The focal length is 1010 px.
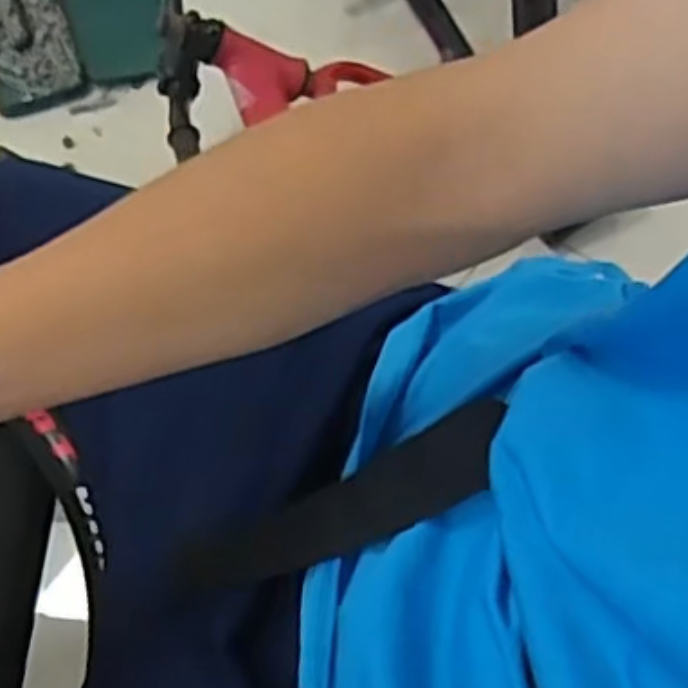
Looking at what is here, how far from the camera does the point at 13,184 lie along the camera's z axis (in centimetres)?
69.2

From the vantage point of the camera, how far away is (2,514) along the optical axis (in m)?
0.587

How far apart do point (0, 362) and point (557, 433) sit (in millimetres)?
195

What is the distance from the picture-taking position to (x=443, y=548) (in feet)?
1.295

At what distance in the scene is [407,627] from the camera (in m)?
0.387

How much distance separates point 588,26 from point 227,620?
0.314m

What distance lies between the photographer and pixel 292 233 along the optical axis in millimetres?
331

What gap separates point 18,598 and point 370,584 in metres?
0.262

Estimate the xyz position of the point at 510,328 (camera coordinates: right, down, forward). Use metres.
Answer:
(0.081, -0.007, 0.489)

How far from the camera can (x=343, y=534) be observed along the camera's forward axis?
43.2cm

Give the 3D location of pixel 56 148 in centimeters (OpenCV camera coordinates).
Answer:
(-36.0, -24.3, 129.9)

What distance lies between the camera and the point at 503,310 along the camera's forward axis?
496mm

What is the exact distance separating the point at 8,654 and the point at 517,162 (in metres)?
0.406

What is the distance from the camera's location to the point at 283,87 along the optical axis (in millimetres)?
1115

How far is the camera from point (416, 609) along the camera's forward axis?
1.268 feet

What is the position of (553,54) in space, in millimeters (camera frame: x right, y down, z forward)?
(63, -86, 306)
